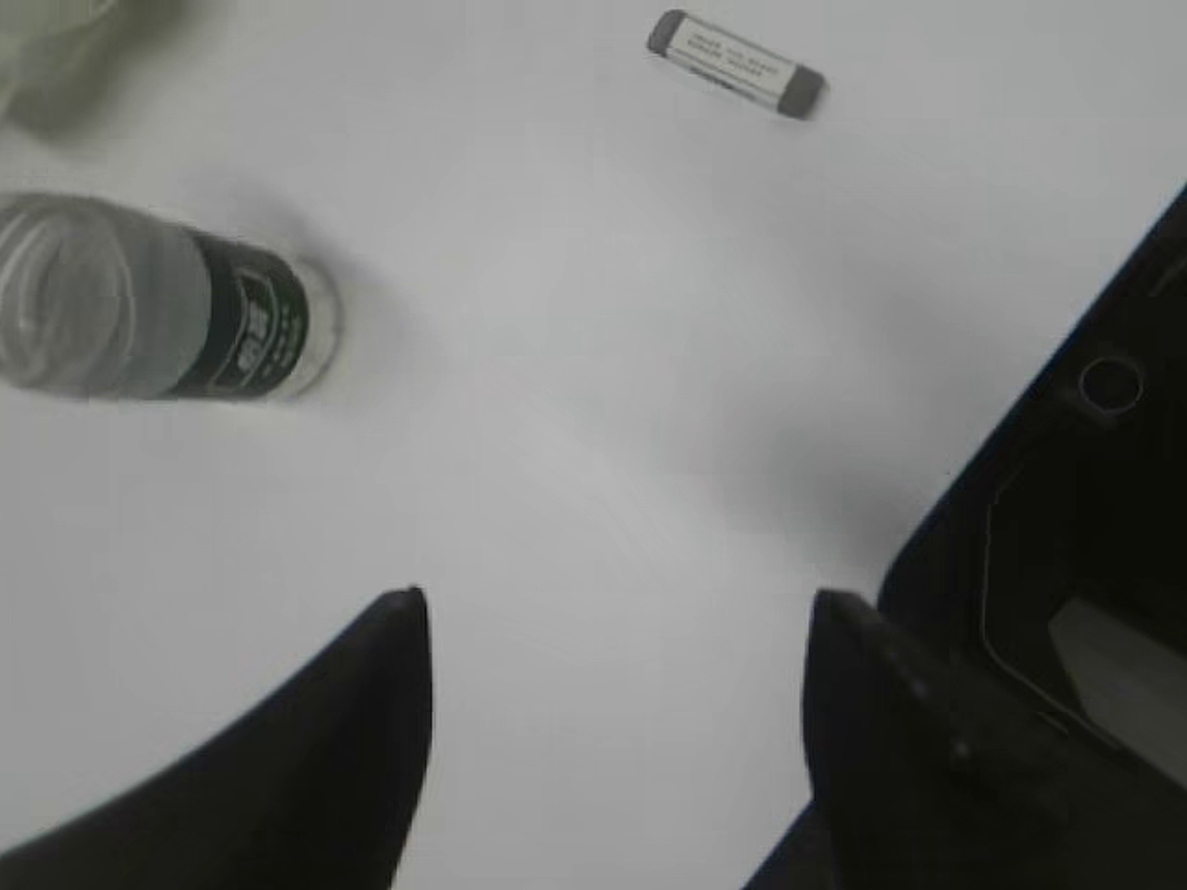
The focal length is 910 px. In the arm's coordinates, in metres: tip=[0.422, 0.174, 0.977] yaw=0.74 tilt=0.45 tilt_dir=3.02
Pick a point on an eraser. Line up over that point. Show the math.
Eraser: at (727, 60)
Spot straight below the gripper: (782, 498)
Offset right in the image ≈ -0.020 m
Offset up in the image ≈ 0.148 m
Image right, in the arm's axes = (cos(yaw), sin(yaw)) = (cos(0.74), sin(0.74)) = (0.738, 0.674)
Image up, in the arm's axes = (-sin(yaw), cos(yaw)) = (-0.674, 0.738)
Move = offset right × image right + offset up × image up = -0.020 × (0.738, 0.674) + 0.148 × (-0.674, 0.738) = (-0.115, 0.096) m
Goal = tip + move = (0.422, 0.174) + (-0.115, 0.096) = (0.307, 0.270) m
Length of the move = √((-0.115)² + 0.096²) = 0.150 m
Lined up already (within 0.02 m)? 0.150 ≥ 0.02, so no
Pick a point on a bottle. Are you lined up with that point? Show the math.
Bottle: at (125, 305)
Spot straight below the gripper: (782, 498)
Offset right in the image ≈ -0.170 m
Offset up in the image ≈ 0.059 m
Image right, in the arm's axes = (cos(yaw), sin(yaw)) = (cos(0.74), sin(0.74)) = (0.738, 0.674)
Image up, in the arm's axes = (-sin(yaw), cos(yaw)) = (-0.674, 0.738)
Move = offset right × image right + offset up × image up = -0.170 × (0.738, 0.674) + 0.059 × (-0.674, 0.738) = (-0.165, -0.071) m
Goal = tip + move = (0.422, 0.174) + (-0.165, -0.071) = (0.257, 0.103) m
Length of the move = √((-0.165)² + (-0.071)²) = 0.180 m
Lined up (within 0.02 m)? 0.180 ≥ 0.02, so no
